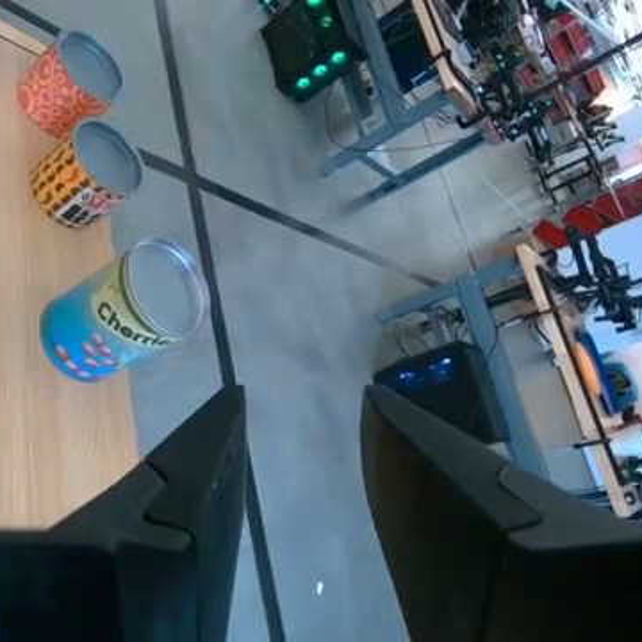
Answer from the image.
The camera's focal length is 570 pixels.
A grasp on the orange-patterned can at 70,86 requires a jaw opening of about 0.08 m.
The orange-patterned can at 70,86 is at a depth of 0.43 m.
